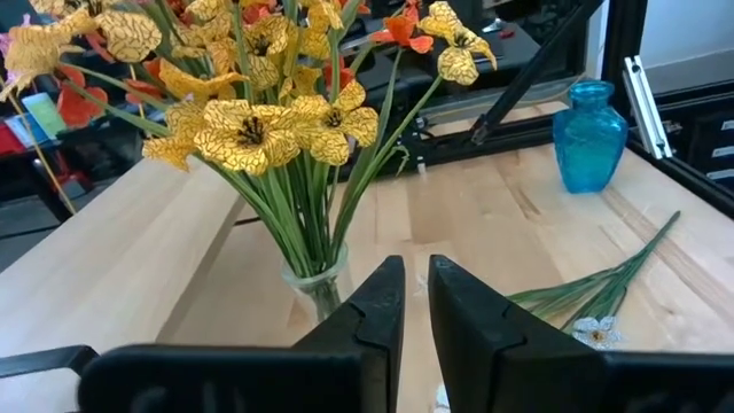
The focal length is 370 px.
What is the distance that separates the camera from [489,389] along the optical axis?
0.199ft

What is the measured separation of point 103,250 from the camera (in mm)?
303

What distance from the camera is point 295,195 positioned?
18.8 centimetres

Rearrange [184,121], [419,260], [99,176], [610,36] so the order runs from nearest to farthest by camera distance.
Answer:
1. [184,121]
2. [419,260]
3. [610,36]
4. [99,176]

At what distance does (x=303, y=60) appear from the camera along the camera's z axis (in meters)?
0.167

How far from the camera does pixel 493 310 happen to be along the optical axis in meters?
0.071

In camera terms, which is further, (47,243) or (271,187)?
(47,243)

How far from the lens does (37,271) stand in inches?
11.65

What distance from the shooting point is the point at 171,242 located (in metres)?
0.292

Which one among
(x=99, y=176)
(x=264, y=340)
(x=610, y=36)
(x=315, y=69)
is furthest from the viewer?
(x=99, y=176)

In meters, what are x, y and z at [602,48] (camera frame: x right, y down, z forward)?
(0.343, -0.238, 0.542)

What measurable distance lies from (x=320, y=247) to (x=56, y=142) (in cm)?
221.6

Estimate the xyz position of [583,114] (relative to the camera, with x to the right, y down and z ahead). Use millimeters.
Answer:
(247, -111, 427)

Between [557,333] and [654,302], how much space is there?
344 mm

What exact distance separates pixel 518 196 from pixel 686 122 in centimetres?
32.5

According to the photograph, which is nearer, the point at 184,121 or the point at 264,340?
the point at 184,121

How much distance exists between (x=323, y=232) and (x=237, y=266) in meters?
0.341

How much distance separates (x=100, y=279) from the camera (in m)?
0.268

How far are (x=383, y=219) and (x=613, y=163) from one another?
0.955ft

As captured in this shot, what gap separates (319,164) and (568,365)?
0.159m

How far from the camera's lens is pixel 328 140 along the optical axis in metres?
0.155

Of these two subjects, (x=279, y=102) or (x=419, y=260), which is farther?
(x=419, y=260)

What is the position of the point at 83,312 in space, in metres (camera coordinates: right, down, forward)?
(-0.187, 0.067, 0.239)
